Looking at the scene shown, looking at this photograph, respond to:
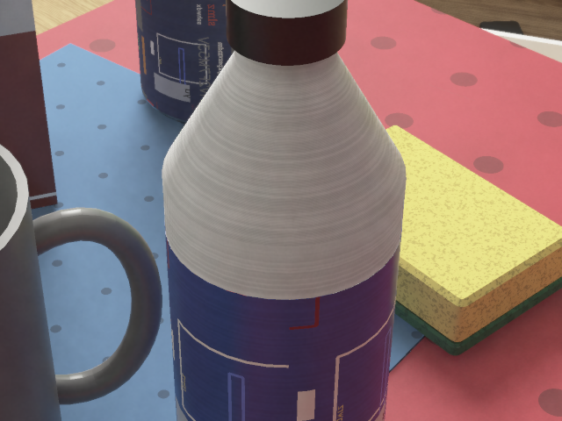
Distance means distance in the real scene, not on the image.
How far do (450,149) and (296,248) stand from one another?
0.267 m

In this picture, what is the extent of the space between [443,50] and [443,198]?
16.7 cm

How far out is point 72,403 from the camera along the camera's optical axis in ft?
1.311

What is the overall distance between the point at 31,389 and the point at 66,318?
0.358 feet

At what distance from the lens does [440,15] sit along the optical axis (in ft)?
2.166

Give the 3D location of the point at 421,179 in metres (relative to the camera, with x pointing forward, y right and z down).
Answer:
(0.494, 0.056, -0.013)

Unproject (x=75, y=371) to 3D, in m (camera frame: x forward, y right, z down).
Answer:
(0.445, -0.075, 0.058)

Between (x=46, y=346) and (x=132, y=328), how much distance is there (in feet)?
0.106

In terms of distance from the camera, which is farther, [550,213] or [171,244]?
[550,213]

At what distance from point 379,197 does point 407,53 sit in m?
0.324

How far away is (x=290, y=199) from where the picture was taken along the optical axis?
0.305 m

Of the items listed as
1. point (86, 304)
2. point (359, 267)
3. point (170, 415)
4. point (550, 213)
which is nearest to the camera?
point (359, 267)

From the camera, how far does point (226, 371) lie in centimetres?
33.9

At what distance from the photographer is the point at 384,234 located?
321 mm

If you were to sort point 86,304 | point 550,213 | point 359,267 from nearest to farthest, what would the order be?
point 359,267
point 86,304
point 550,213

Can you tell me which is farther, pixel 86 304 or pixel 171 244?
pixel 86 304

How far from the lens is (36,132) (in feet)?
1.632

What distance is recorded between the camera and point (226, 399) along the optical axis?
0.346 m

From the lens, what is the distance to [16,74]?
1.572 ft

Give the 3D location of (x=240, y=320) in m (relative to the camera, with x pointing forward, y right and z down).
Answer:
(0.325, -0.011, 0.029)

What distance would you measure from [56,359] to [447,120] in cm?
22.8

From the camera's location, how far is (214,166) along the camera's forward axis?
31.0 cm
